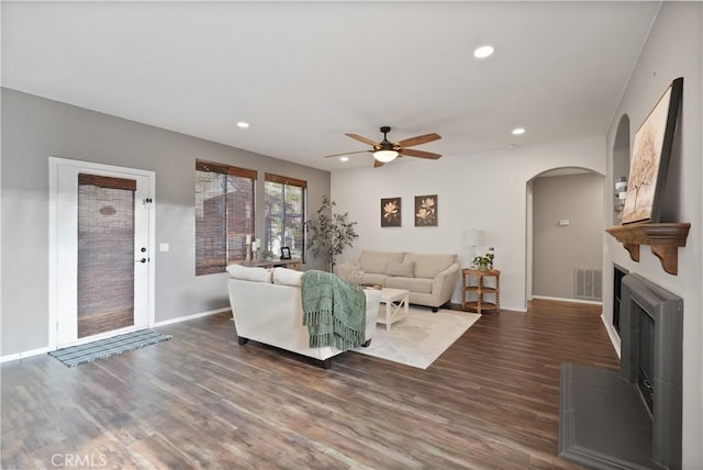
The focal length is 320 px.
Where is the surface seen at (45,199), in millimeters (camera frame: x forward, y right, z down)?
(3609, -3418, -399)

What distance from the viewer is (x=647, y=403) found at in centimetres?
233

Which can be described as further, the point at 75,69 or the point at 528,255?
the point at 528,255

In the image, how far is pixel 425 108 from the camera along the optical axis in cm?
388

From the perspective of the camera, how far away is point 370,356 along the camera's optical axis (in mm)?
3498

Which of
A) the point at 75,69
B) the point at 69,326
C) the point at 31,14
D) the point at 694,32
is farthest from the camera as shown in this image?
the point at 69,326

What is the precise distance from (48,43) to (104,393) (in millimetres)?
2881

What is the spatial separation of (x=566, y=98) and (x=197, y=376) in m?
4.79

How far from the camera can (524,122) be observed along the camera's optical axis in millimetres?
4355

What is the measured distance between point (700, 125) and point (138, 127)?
18.1 ft

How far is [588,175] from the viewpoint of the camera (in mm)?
6441

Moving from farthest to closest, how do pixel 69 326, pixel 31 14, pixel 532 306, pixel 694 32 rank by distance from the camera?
pixel 532 306 > pixel 69 326 > pixel 31 14 > pixel 694 32

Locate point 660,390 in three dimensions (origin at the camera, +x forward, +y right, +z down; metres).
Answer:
(1.69, 1.62, 0.81)

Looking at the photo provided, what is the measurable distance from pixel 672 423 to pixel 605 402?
0.88 metres

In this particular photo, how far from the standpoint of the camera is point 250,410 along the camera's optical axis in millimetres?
2449

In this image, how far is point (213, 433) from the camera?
2166mm

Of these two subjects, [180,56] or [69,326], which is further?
[69,326]

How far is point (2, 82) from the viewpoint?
325 cm

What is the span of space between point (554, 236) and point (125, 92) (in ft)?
25.0

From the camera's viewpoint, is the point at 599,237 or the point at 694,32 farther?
the point at 599,237

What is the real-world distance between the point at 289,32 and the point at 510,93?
7.88 ft

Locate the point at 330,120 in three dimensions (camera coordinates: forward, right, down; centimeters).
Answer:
(434, -29, -154)

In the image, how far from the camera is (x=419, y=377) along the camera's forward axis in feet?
9.83
